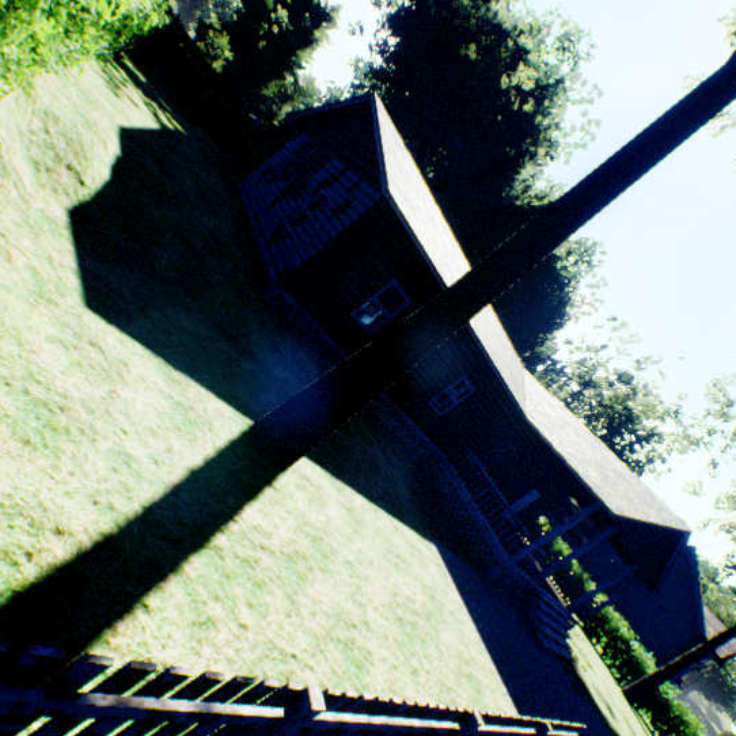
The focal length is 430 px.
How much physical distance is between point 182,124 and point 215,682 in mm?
19917

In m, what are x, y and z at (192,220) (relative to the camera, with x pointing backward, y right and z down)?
(-9.85, -3.95, -3.32)

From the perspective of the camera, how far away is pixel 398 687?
5.77 meters

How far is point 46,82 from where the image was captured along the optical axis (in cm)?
700

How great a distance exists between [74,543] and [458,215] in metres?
50.5

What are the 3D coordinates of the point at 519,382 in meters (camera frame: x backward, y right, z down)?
(-18.60, 6.53, 0.62)

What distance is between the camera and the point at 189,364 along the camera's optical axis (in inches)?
265

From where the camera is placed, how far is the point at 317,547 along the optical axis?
6363 mm

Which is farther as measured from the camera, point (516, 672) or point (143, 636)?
point (516, 672)

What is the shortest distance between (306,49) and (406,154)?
206 feet

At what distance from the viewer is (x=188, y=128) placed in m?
17.8

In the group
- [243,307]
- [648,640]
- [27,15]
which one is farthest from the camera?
[648,640]

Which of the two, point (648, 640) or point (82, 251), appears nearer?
point (82, 251)

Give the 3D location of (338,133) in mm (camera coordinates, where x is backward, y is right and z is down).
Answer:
(-15548, -1024, -8356)

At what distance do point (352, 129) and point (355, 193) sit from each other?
186 inches

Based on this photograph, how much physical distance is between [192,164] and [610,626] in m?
35.3

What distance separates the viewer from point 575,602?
18592 millimetres

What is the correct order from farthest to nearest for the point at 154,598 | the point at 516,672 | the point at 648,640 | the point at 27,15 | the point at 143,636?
the point at 648,640 > the point at 516,672 > the point at 27,15 > the point at 154,598 > the point at 143,636

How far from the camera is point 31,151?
6390mm

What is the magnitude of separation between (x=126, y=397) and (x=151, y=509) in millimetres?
1455

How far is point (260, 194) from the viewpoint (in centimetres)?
1649

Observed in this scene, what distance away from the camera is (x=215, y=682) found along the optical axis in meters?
2.04

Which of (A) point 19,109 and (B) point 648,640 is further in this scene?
(B) point 648,640
